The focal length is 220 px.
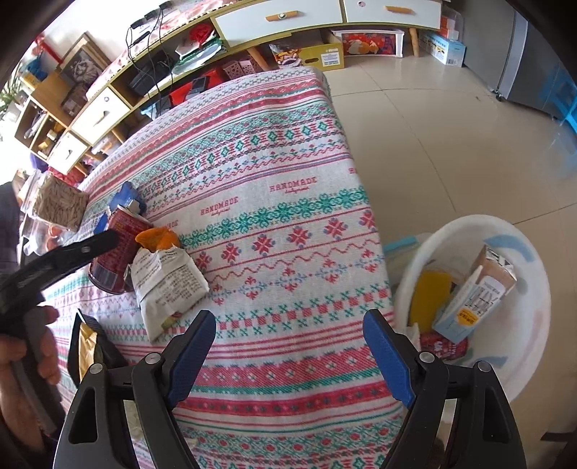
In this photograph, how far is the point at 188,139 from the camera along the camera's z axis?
0.775 ft

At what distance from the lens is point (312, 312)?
150mm

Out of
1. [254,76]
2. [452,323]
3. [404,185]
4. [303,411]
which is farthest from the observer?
[404,185]

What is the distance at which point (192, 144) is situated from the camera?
23.0 cm

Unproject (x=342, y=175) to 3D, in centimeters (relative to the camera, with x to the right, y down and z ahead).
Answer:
(4.4, -6.6, 17.7)

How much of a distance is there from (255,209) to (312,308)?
0.300 feet

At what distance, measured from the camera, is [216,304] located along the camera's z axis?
167 millimetres

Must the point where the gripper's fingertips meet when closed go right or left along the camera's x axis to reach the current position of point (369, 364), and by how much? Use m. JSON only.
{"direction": "right", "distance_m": 0.053}

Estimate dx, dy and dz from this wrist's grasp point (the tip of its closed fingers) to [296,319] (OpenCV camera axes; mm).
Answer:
(4, 9, 21)

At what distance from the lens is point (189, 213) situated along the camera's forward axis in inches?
7.85

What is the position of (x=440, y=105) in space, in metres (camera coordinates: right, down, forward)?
(0.533, -0.525, 0.518)

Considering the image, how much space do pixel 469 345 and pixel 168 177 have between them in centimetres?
46.1

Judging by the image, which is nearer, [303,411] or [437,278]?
[303,411]

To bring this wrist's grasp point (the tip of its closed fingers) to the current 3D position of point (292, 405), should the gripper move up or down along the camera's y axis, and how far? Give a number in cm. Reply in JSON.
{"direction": "down", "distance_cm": 7.1}

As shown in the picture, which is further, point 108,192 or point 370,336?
point 108,192

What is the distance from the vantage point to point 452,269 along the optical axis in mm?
255

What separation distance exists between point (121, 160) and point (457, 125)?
0.912m

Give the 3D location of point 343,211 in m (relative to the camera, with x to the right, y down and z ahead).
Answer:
(0.041, -0.033, 0.168)

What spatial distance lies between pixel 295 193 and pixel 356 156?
44.6 cm

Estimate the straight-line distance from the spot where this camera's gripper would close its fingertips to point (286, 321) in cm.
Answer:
2.4

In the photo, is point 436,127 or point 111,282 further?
point 436,127

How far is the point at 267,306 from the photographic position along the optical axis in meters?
0.156

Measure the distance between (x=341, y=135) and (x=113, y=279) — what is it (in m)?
0.270

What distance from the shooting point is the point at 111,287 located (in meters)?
0.170

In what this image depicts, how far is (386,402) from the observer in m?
0.120

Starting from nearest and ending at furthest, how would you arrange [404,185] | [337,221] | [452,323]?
[337,221], [452,323], [404,185]
